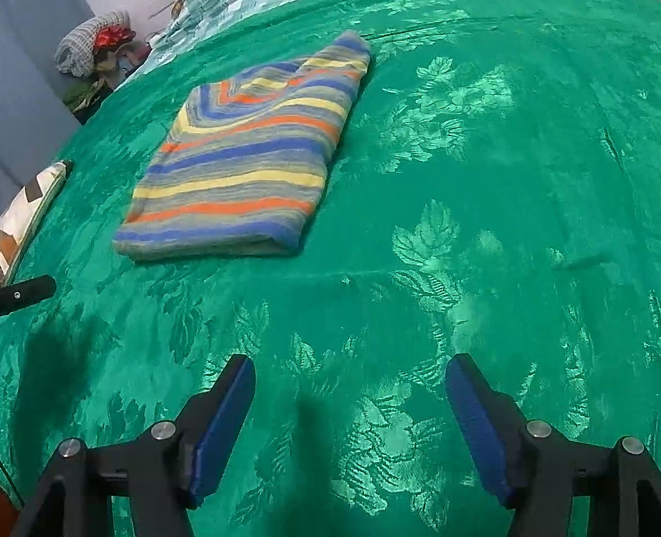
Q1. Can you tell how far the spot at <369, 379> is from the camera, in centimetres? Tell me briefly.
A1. Roughly 14.7 cm from the viewpoint.

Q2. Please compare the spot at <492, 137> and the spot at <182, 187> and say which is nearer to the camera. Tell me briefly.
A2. The spot at <492, 137> sits closer.

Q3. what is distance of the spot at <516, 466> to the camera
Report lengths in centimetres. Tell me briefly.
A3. 6.3 cm.

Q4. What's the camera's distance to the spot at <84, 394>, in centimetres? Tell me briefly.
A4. Estimated at 21.0 cm.

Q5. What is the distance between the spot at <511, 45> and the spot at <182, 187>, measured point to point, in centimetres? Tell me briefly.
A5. About 32.7 cm.

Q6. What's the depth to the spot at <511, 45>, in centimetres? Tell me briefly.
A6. Approximately 24.7 cm.

